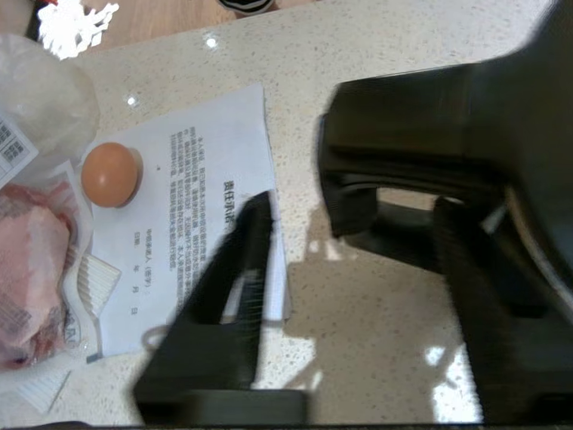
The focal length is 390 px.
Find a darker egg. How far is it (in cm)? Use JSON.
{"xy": [109, 174], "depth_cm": 32.9}
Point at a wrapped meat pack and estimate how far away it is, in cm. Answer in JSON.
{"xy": [9, 280], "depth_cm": 31.2}
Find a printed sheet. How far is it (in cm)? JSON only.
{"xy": [206, 178], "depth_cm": 33.4}
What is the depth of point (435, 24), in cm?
31.6
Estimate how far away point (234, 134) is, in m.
0.339
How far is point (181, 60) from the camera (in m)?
0.390
